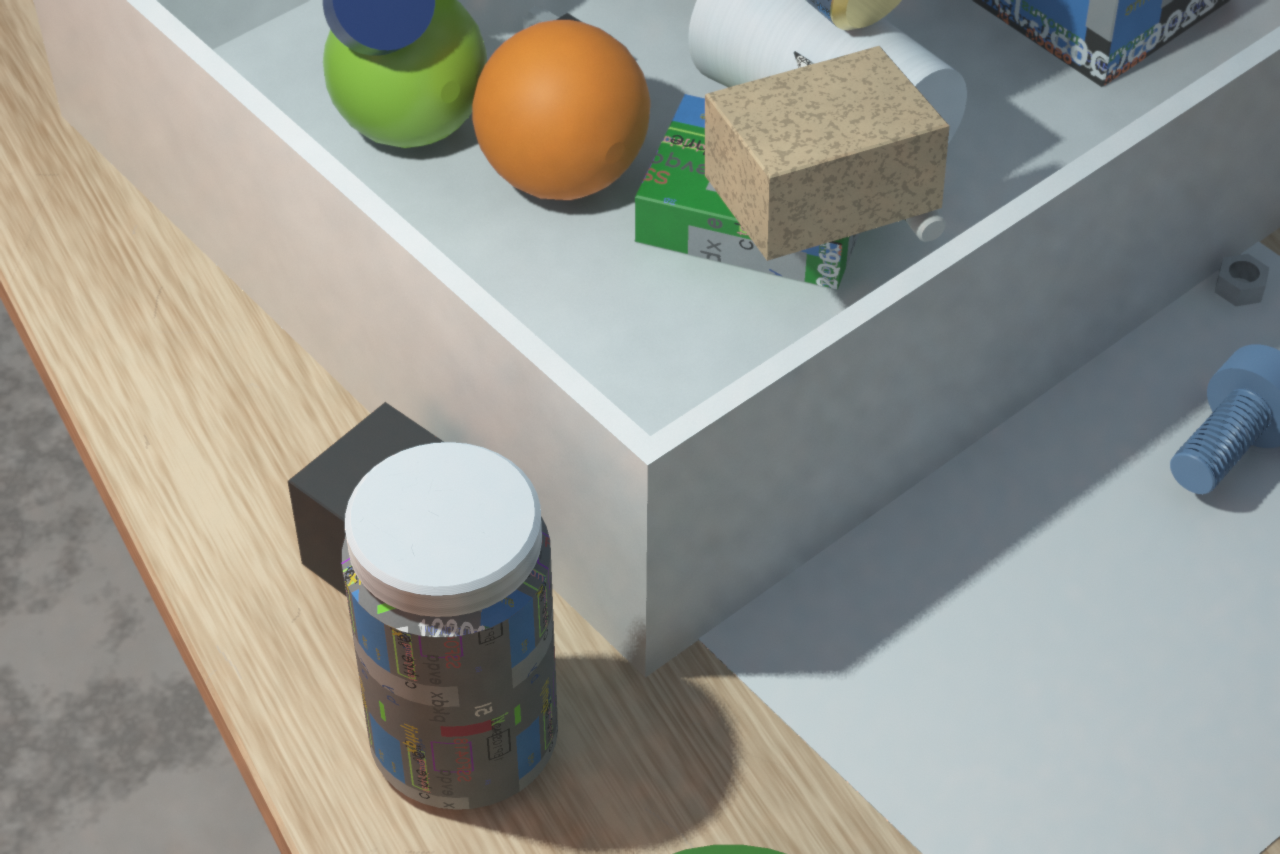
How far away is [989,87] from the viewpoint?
41.34 inches

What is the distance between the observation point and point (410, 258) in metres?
0.82

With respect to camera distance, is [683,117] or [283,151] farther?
[683,117]

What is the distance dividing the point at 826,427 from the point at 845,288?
158 millimetres

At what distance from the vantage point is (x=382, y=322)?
0.87m

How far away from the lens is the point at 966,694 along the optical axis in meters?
0.84

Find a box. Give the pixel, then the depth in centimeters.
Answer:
(825, 151), 84.8 centimeters

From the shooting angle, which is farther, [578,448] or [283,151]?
[283,151]

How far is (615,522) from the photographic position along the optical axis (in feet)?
2.60

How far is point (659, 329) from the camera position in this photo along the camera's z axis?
0.95 metres

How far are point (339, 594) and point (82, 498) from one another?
0.94 meters

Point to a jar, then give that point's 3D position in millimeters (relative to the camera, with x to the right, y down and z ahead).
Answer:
[452, 623], at (-58, 61, 722)

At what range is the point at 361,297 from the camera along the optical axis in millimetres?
870

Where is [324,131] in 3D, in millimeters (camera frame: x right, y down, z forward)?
(-140, -131, 1029)

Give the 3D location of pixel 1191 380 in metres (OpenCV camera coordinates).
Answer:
(0.223, -0.019, 0.937)

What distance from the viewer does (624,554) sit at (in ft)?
2.63

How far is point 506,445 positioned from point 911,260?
0.755ft

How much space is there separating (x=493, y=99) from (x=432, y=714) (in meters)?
0.30

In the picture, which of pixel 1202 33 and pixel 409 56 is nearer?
pixel 409 56
